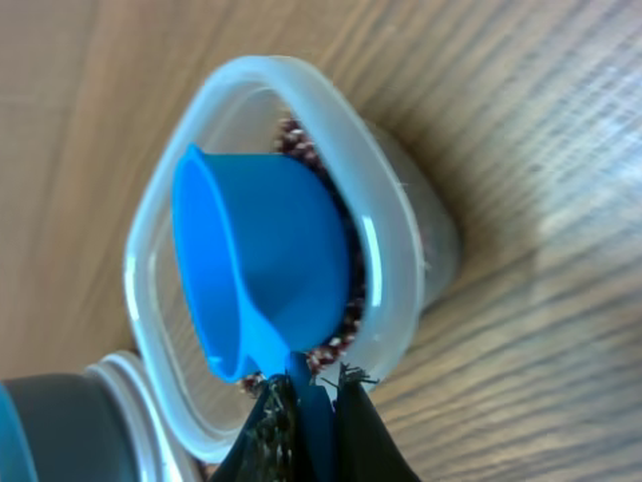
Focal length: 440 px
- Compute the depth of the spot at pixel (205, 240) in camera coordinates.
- 0.167 m
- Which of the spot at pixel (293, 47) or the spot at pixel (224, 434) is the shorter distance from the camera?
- the spot at pixel (224, 434)
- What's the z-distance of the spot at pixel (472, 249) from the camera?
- 0.168 m
